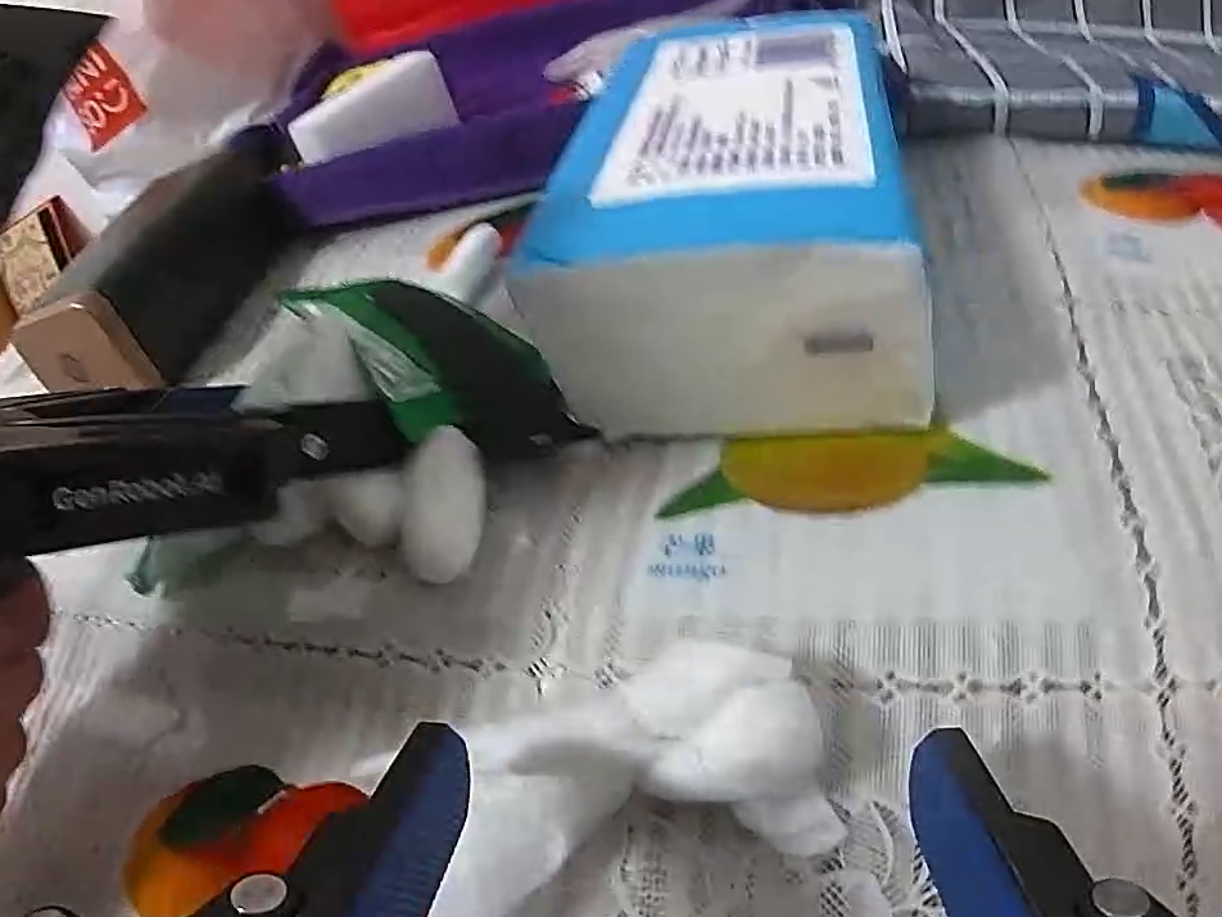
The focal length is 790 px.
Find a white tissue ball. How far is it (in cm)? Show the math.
Pixel: (442, 480)
Opposite edges: (441, 584), (447, 428)
Size in pixels = √((447 − 441)² + (584 − 428)²) = 156 px
Physical size ≈ 3.8 cm
Distance = focal length × physical size / size in pixels = 790 × 3.8 / 156 = 19.2 cm
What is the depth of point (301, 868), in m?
0.074
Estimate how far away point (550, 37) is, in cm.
41.7
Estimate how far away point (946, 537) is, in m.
0.161
